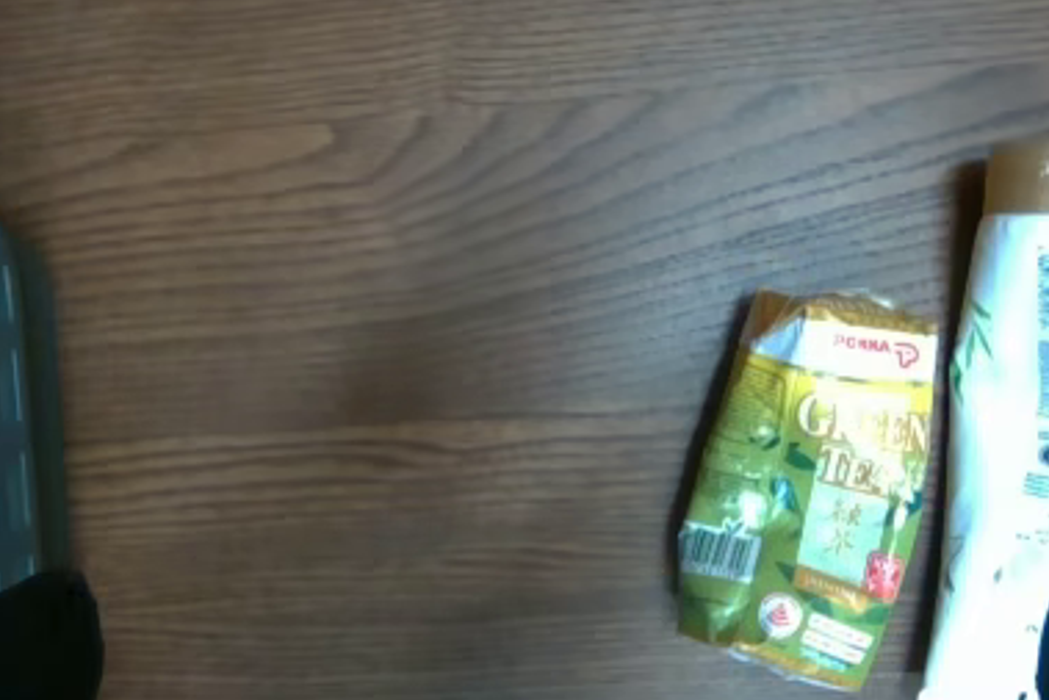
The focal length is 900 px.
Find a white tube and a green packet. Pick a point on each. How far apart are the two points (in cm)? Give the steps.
White tube: pixel (1044, 366), depth ≈ 30.5 cm
Green packet: pixel (801, 529), depth ≈ 31.0 cm
Difference in the image plane ≈ 10.0 cm
Depth difference = 31.0 - 30.5 = 0.5 cm
Straight-line distance = √(difference in the image plane² + depth difference²) = √(10.0² + 0.5²) = 10.0 cm
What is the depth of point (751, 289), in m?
0.35
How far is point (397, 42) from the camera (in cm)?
36.6
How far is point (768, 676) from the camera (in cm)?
34.5
